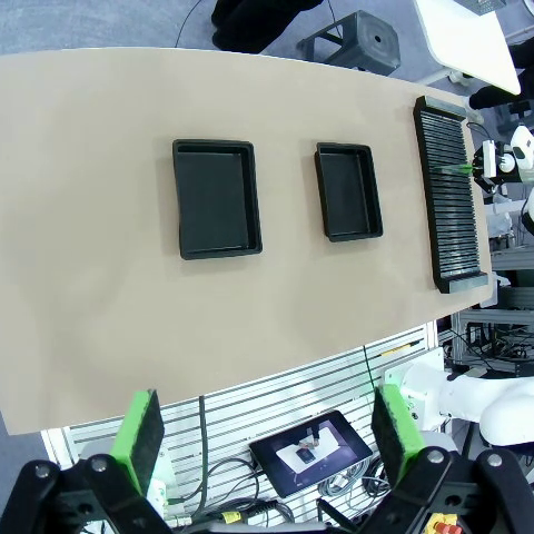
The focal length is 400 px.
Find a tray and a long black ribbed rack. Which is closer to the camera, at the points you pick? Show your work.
Tray: pixel (216, 186), depth ≈ 65.3 cm
Long black ribbed rack: pixel (438, 119), depth ≈ 90.8 cm
Compare the depths: 65.3 < 90.8
Answer: tray
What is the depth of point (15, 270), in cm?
50.3
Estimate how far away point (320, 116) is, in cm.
76.0
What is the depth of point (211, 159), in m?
0.65
